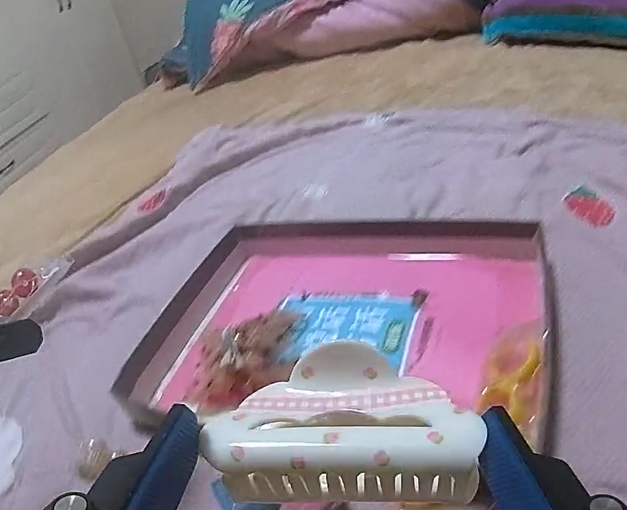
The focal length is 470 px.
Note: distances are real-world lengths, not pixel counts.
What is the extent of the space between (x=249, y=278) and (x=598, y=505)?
42.1 centimetres

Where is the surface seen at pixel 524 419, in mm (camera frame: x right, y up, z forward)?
(122, -93, 236)

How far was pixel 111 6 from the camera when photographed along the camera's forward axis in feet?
8.235

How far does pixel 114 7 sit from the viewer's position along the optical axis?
2.532 meters

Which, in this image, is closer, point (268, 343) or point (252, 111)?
point (268, 343)

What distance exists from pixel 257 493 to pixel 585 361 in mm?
256

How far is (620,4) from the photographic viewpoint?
0.830 metres

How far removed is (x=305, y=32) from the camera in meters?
1.244

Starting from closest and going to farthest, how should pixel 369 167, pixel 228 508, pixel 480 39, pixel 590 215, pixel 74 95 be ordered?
pixel 228 508 < pixel 590 215 < pixel 369 167 < pixel 480 39 < pixel 74 95

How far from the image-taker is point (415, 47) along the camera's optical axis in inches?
45.62

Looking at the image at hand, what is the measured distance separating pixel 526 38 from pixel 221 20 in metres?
0.869

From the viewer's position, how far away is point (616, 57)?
821 millimetres

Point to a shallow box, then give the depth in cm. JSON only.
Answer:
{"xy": [342, 235], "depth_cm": 44.6}

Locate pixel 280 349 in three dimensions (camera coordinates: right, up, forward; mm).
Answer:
(-25, -70, 339)

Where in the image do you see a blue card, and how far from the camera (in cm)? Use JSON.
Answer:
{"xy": [342, 328], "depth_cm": 36.8}

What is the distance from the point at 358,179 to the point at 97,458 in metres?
0.420

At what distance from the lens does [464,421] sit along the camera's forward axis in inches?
4.24

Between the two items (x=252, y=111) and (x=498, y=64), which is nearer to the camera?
(x=498, y=64)

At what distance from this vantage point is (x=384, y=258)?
0.434 metres
